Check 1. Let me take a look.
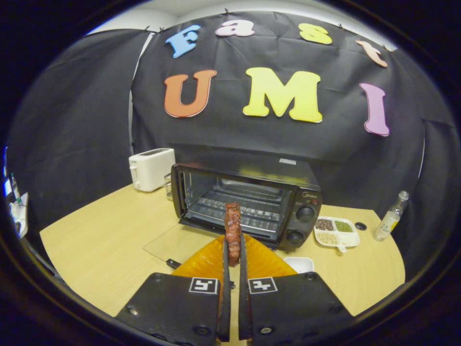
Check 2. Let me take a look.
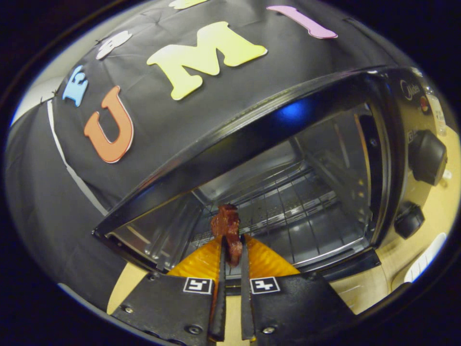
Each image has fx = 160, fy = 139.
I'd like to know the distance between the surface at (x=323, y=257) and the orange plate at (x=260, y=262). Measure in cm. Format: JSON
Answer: {"result_cm": 7.1}
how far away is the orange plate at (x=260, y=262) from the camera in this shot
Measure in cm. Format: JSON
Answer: {"result_cm": 9.2}
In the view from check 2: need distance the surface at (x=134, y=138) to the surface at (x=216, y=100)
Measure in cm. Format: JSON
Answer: {"result_cm": 32.7}
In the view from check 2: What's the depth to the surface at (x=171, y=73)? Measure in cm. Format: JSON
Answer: {"result_cm": 37.3}
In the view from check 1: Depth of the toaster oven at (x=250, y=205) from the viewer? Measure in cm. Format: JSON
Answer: {"result_cm": 46.4}
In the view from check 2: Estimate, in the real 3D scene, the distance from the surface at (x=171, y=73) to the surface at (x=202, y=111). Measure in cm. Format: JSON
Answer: {"result_cm": 20.3}
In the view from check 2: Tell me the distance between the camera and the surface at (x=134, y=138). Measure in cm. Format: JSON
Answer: {"result_cm": 46.7}
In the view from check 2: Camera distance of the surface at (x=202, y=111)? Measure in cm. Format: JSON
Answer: {"result_cm": 41.8}
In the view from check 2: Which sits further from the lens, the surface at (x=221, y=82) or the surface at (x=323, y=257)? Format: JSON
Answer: {"result": "surface at (x=221, y=82)"}
